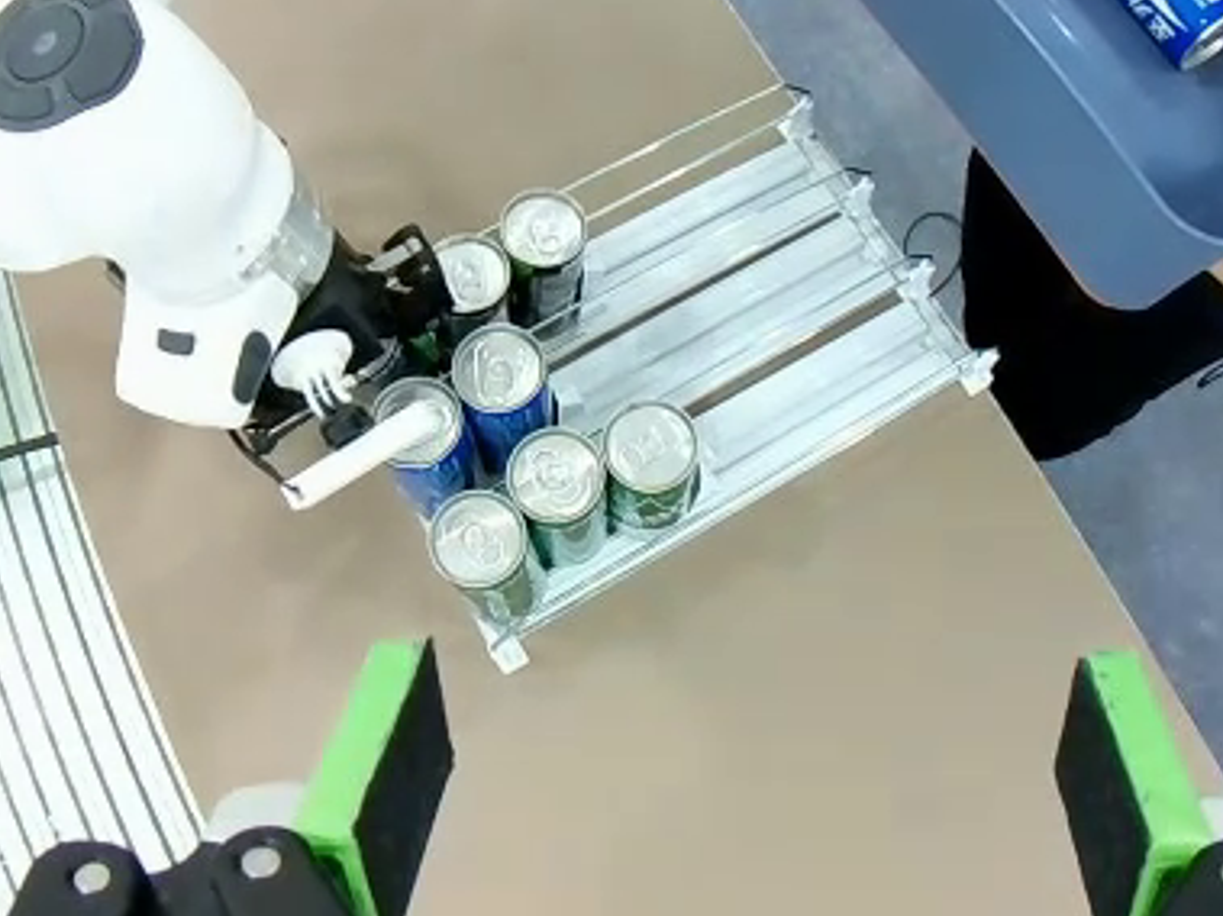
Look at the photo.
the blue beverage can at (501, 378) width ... 2 in.
